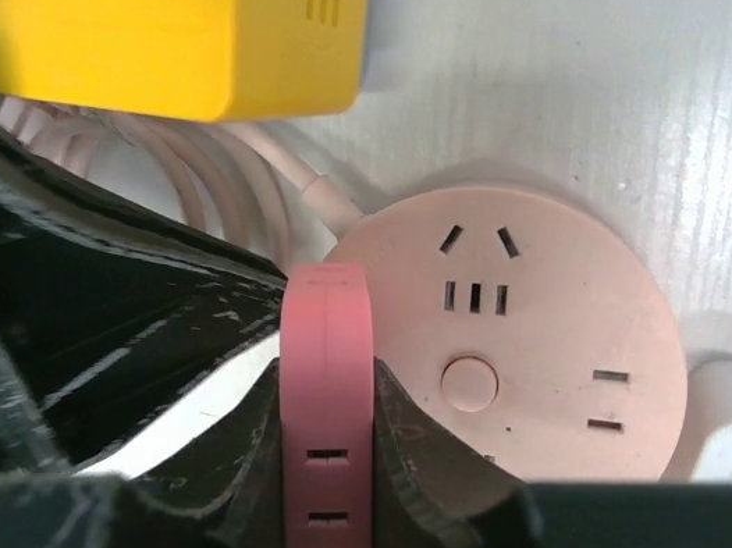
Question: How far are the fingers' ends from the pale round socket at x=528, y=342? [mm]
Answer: 52 mm

